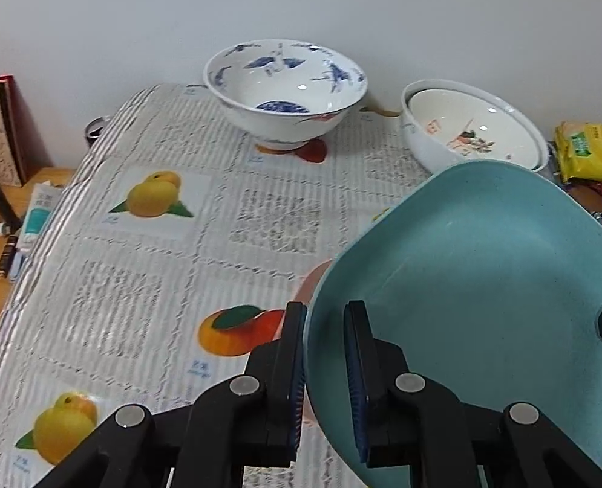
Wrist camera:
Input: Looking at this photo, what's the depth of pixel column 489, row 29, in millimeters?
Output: 389 mm
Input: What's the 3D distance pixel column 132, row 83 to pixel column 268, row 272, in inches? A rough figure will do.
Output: 16 in
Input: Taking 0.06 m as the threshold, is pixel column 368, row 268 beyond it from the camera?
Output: yes
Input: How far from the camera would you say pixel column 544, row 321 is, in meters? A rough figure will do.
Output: 0.14 m
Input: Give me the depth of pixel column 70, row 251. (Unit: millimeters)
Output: 301 mm
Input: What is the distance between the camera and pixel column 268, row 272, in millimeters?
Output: 313 mm
